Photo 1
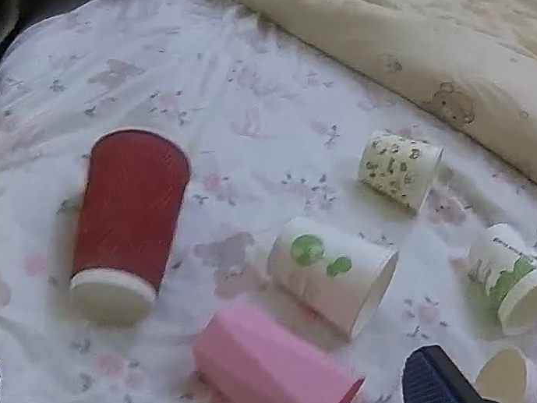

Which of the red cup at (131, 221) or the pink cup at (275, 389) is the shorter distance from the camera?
The pink cup
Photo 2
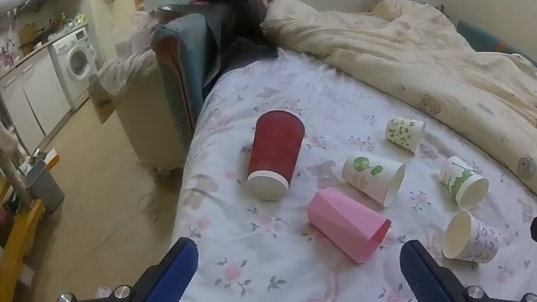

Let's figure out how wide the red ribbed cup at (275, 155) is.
71 mm
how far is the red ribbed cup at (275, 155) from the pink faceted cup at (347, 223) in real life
141 mm
